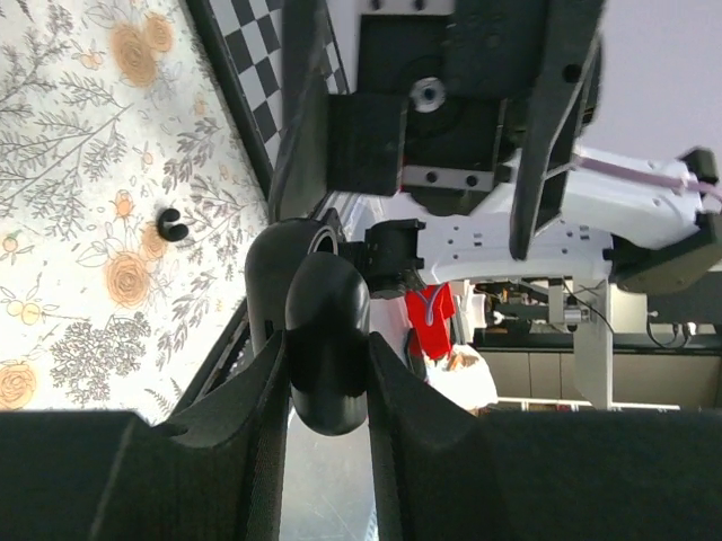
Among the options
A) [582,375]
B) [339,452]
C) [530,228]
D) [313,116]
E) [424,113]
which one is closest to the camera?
[530,228]

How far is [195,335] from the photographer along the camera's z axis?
41.3 centimetres

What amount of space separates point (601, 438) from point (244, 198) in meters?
0.49

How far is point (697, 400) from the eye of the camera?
433.6 cm

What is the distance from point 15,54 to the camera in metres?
0.28

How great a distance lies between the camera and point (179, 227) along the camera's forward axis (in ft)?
1.27

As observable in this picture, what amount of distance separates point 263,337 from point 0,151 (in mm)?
226

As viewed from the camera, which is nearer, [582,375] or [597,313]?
[597,313]

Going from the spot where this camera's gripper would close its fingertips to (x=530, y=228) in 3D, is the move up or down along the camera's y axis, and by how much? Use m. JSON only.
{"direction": "up", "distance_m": 0.036}

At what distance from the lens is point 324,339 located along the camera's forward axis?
12.5cm

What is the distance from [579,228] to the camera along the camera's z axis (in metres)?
0.48

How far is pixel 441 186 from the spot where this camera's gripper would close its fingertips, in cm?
12.7

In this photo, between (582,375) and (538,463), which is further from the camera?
(582,375)

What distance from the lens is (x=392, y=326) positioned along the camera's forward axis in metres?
0.94

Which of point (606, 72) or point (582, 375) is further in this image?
point (582, 375)

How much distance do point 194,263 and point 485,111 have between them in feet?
0.93

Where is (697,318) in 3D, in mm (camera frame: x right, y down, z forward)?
(658, 94, 971)

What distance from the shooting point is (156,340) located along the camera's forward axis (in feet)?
1.21

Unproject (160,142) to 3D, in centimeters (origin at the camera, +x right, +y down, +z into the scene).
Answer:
(-16.3, -10.4, 38.7)

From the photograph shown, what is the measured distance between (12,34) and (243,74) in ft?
0.72

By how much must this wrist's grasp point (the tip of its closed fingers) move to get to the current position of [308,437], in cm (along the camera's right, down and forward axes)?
(-5.6, 18.7, 44.5)

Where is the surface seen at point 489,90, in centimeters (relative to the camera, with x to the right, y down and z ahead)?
(5.8, -8.1, 22.2)

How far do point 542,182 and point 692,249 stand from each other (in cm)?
30.5

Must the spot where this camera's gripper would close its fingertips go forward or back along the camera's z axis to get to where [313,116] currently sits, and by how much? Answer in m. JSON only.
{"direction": "forward", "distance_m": 0.065}

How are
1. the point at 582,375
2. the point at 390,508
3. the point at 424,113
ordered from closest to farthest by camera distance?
1. the point at 390,508
2. the point at 424,113
3. the point at 582,375

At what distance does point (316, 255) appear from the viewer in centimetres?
13.1

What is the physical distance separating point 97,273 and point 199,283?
4.19 inches
